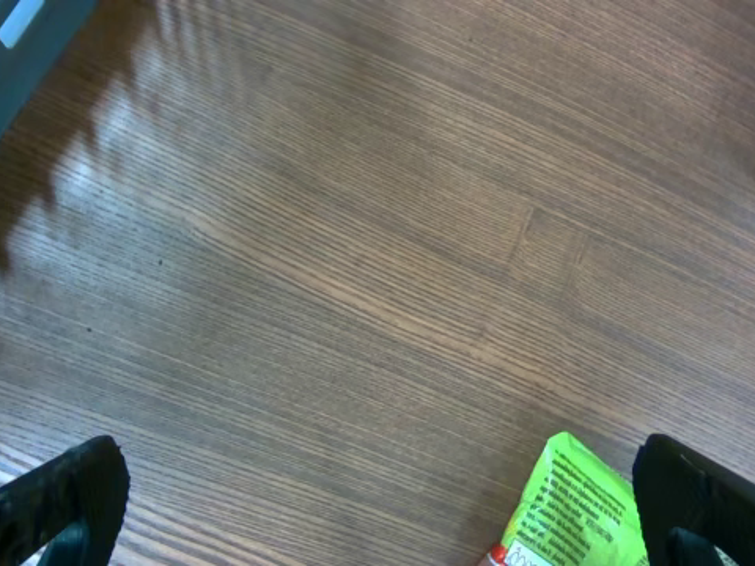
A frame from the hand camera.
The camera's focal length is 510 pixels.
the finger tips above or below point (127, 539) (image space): above
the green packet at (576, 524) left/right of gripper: right
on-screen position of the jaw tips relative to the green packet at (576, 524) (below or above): above
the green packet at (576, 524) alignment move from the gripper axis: right: 9.6 centimetres and down: 14.6 centimetres
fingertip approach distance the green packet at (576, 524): 10.4 centimetres
